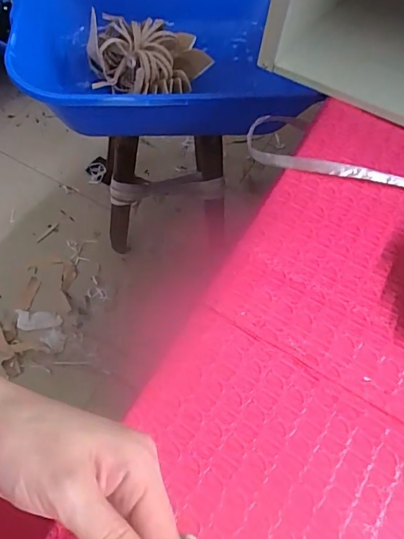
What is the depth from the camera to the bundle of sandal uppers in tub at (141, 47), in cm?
90.3
